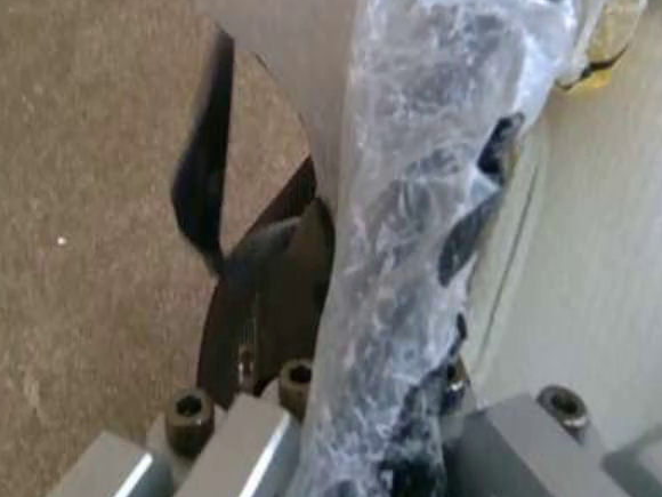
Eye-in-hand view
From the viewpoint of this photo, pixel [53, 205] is 36.7 cm away.
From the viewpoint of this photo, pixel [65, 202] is 37.1 cm away.
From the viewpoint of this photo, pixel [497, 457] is 9.0 cm away.
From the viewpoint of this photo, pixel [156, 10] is 44.9 cm away.
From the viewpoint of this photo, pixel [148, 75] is 42.7 cm away.
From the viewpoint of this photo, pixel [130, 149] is 40.0 cm away.
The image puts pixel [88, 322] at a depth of 35.0 cm.
